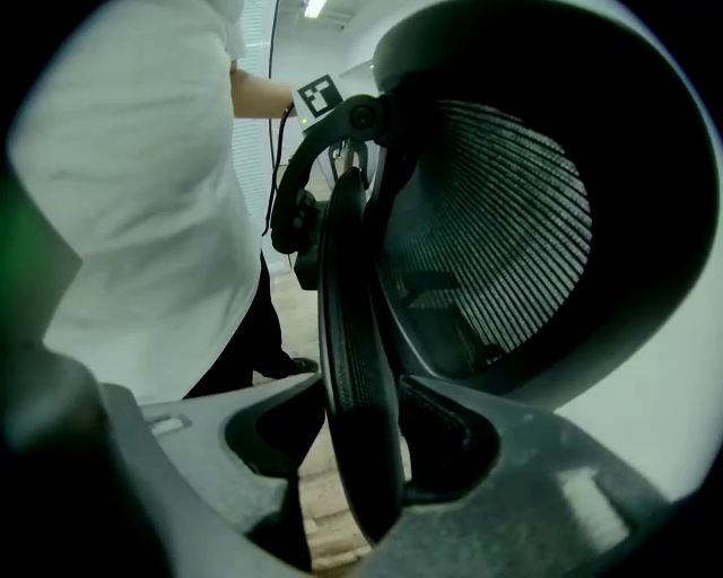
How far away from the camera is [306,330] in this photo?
133.2 centimetres

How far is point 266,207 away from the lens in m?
1.056
